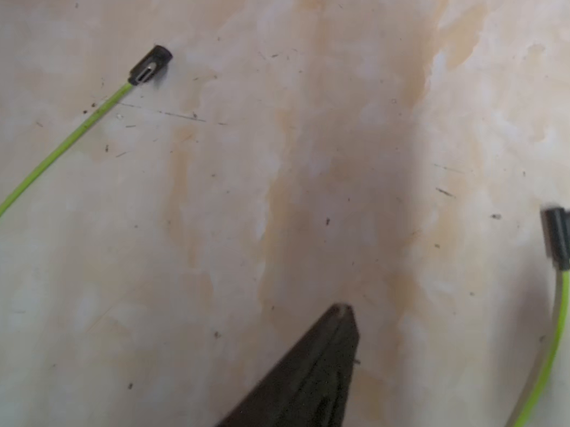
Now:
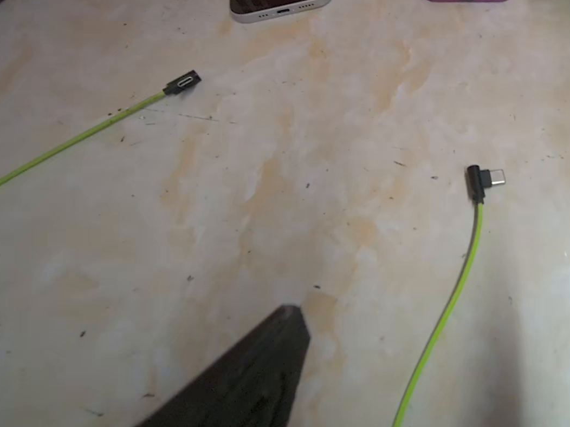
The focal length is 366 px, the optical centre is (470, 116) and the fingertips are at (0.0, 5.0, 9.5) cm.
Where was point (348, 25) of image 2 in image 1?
out of view
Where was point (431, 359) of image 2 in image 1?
out of view
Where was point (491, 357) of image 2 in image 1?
out of view
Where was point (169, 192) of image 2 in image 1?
[172, 224]
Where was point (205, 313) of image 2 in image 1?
[240, 378]
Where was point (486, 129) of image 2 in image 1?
out of view
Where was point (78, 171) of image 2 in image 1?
[73, 191]
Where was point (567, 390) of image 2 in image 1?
out of view
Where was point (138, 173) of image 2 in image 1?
[134, 196]
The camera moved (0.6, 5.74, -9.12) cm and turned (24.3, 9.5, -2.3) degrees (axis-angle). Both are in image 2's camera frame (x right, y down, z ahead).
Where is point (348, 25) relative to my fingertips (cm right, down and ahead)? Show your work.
In image 1: out of view, so can't triangulate
Estimated depth ≈ 26.0 cm
Right of the camera ≈ -8.7 cm
Down from the camera ≈ -6.1 cm
From the fingertips = (right, down, depth) − fingertips = (-8.7, -6.1, 26.0) − (0.0, 5.0, 9.5) = (-8.7, -11.1, 16.5) cm
Between the fingers? no
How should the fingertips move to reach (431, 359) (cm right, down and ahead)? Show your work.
In image 1: out of view, so can't triangulate
Estimated depth ≈ 15.9 cm
Right of the camera ≈ -1.7 cm
Down from the camera ≈ 9.9 cm
From the fingertips = (right, down, depth) − fingertips = (-1.7, 9.9, 15.9) − (0.0, 5.0, 9.5) = (-1.7, 4.9, 6.4) cm
Between the fingers? no
